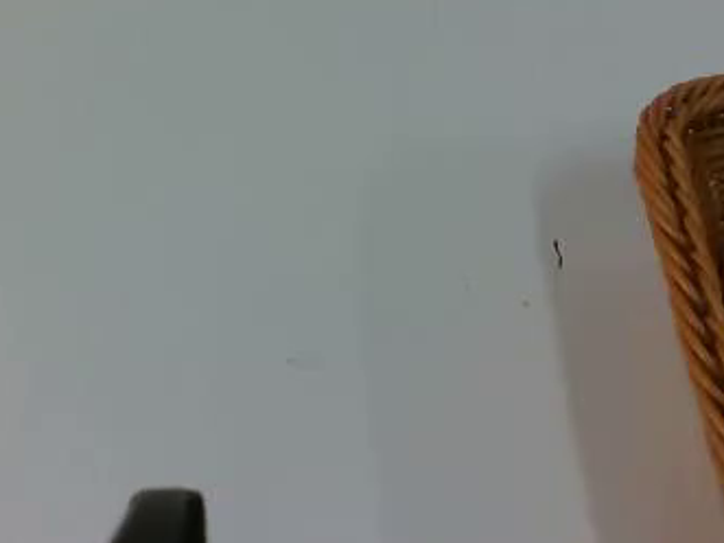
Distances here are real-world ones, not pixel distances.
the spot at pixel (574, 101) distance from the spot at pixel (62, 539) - 27.1 cm.
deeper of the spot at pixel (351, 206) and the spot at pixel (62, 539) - The spot at pixel (351, 206).
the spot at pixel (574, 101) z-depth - 55.4 cm.
